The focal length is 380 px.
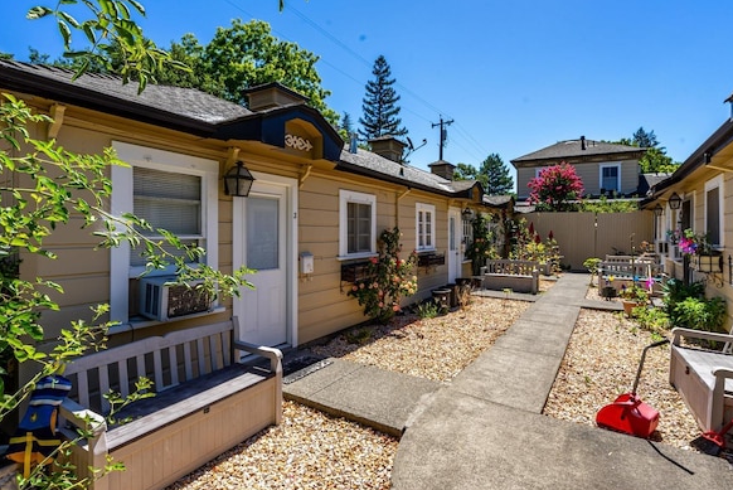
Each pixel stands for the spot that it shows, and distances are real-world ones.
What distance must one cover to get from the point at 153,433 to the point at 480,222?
36.5ft

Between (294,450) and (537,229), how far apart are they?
1586 centimetres

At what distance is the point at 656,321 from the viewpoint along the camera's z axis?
6.49 metres

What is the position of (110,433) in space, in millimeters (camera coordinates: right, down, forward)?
(-1588, 1173, 2360)

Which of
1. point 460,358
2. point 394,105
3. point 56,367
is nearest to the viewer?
point 56,367

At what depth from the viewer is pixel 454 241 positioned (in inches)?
427

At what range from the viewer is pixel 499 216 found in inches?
581

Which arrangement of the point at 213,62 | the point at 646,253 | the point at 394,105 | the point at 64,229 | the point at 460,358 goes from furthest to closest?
the point at 394,105
the point at 213,62
the point at 646,253
the point at 460,358
the point at 64,229

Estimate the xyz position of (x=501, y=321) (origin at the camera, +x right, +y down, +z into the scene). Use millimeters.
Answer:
(2588, 1465, 7109)

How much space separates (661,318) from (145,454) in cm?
786

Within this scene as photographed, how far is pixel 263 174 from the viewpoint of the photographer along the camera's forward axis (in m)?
4.82

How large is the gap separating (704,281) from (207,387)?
25.4 feet

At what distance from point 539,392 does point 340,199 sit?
3.94 m

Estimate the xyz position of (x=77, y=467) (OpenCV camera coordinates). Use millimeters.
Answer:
(-1664, 1285, 2195)

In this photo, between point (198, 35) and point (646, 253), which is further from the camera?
point (198, 35)

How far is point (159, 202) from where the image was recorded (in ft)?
12.5

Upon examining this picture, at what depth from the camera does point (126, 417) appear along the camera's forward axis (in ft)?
8.37

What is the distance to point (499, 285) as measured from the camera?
10595 mm

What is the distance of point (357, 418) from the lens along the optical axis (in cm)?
339

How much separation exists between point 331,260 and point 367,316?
4.98 feet

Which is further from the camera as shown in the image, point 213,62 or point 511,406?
point 213,62

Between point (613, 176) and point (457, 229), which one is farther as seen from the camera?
point (613, 176)

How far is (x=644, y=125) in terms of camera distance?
70.4 metres
